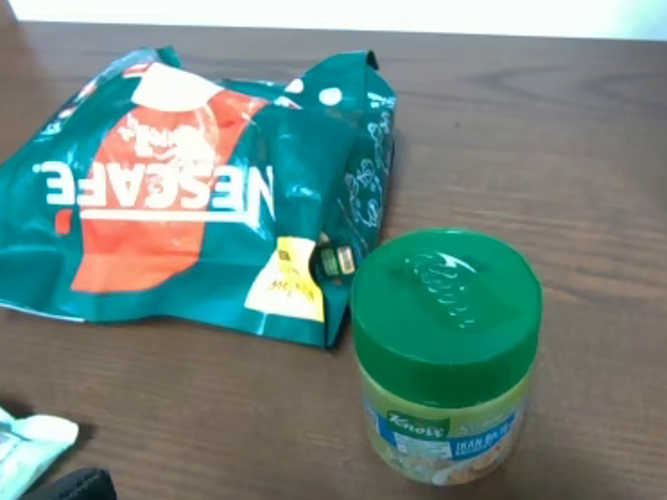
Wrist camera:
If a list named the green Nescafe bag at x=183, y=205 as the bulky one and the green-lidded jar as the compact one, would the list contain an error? no
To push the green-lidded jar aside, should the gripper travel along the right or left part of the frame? right
